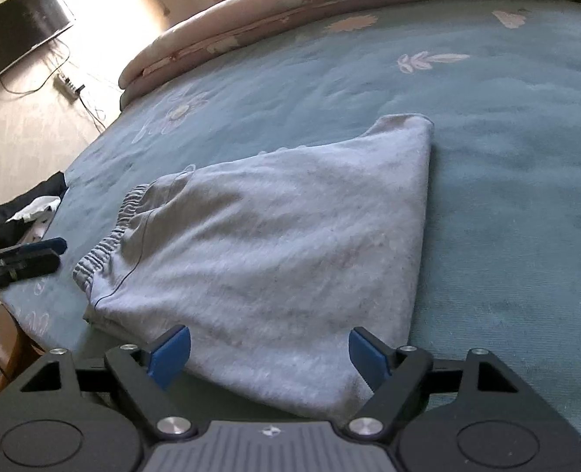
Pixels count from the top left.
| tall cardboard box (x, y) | No tall cardboard box visible. |
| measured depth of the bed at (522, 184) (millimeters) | 209 |
